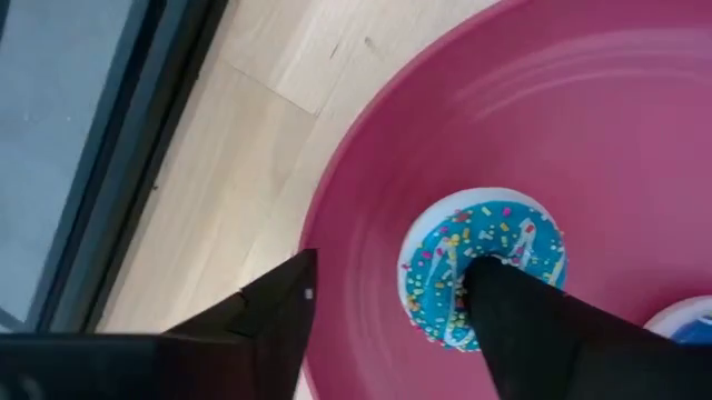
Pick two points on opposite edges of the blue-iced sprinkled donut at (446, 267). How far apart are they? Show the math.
Physical size ≈ 4.6 cm
Edges: (407, 312), (545, 210)
Size in the image = √((545 - 407)² + (312 - 210)²) = 172 px
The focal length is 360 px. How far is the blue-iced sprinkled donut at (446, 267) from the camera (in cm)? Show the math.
Depth = focal length × physical size / size in the image = 360 × 4.6 / 172 = 9.6 cm
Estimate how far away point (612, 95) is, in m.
0.107
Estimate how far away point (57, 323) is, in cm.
16.3
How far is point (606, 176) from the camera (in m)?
0.112
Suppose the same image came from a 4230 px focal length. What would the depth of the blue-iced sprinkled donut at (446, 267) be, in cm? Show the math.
Depth = focal length × physical size / size in the image = 4230 × 4.6 / 172 = 113.1 cm
